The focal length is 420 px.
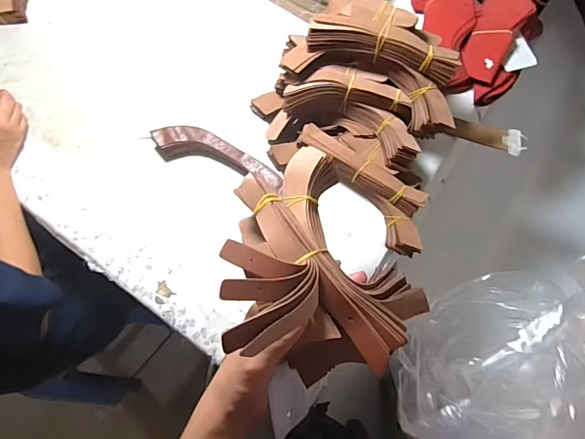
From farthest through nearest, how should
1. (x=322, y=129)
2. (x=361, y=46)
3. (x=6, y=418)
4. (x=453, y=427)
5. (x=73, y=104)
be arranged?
(x=6, y=418), (x=73, y=104), (x=322, y=129), (x=361, y=46), (x=453, y=427)

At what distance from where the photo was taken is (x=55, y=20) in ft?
2.396

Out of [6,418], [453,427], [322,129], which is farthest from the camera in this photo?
[6,418]

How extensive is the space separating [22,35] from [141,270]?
49.7 cm

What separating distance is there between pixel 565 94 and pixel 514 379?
99.6 cm

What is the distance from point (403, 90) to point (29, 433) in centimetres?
150.4

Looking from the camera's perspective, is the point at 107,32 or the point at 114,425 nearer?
the point at 107,32

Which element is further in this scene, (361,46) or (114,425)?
(114,425)

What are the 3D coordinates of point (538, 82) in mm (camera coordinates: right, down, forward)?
(641, -360, 1046)

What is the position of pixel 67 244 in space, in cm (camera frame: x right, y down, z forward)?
(-32.4, 3.1, 61.2)

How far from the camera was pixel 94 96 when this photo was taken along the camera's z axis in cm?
69.8

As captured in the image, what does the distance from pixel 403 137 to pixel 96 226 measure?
0.461m

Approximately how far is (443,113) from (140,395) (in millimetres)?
1284

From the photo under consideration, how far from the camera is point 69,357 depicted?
0.775 metres

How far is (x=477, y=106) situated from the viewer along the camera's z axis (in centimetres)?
66.7

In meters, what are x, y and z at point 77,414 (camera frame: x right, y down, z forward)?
(-0.658, 0.584, 1.357)

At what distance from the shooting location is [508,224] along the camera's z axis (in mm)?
960

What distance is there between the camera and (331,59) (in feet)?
1.805

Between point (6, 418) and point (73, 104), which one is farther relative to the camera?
point (6, 418)

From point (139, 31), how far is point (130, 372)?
1.065 metres

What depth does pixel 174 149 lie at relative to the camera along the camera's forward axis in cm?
63.0

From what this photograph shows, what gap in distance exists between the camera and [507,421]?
1.144 feet

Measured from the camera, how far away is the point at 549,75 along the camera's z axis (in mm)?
1046
